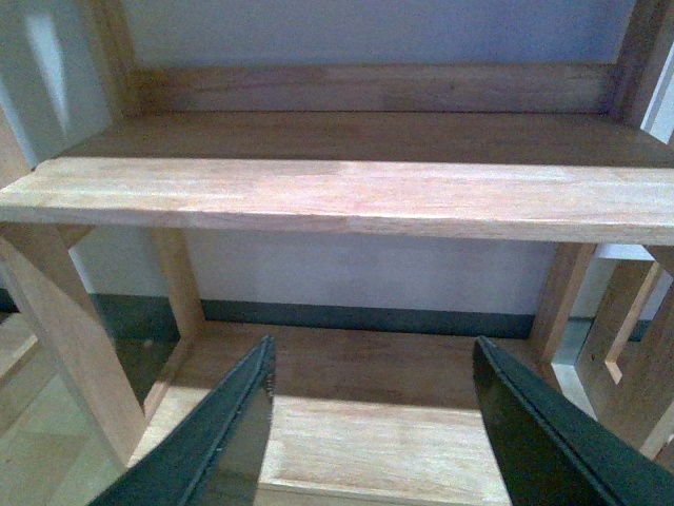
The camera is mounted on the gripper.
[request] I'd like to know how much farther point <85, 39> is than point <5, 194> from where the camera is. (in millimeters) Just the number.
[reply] 164
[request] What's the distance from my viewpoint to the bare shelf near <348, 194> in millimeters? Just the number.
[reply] 350
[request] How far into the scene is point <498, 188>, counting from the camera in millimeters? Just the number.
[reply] 353
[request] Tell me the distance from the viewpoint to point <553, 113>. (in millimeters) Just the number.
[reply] 533
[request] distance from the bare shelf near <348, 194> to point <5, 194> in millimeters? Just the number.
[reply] 301
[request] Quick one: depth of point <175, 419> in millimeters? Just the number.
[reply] 650
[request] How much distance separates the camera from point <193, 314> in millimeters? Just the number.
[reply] 792
